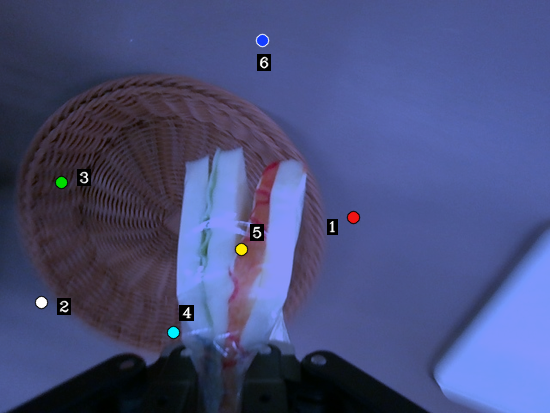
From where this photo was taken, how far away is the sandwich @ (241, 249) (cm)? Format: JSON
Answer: {"estimate_cm": 13.2}
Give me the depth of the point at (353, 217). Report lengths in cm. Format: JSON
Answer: {"estimate_cm": 36.8}
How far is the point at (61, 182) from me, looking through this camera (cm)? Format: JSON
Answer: {"estimate_cm": 32.4}
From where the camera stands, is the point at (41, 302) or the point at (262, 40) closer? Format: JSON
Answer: {"estimate": "point at (262, 40)"}
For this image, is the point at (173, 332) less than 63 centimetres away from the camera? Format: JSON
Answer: {"estimate": true}
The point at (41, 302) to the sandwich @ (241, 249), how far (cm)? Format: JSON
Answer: {"estimate_cm": 40.3}
